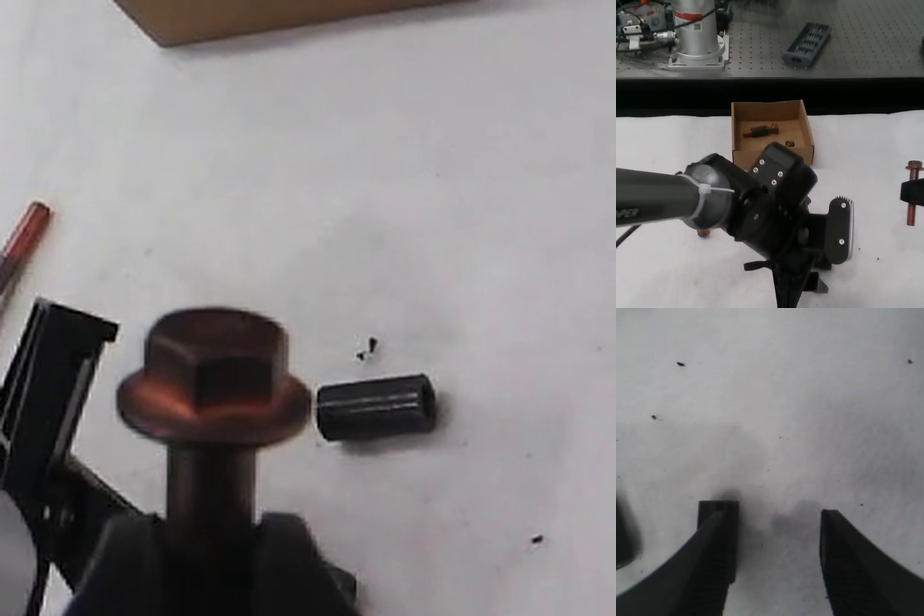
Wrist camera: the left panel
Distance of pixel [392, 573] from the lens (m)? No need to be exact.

0.30 meters

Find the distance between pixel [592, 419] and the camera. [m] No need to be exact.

0.29 meters

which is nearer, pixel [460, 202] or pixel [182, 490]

pixel [182, 490]

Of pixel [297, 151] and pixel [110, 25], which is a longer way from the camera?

pixel [110, 25]

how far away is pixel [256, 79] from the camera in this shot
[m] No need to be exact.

0.40 meters

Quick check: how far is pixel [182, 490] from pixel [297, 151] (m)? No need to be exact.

0.29 meters

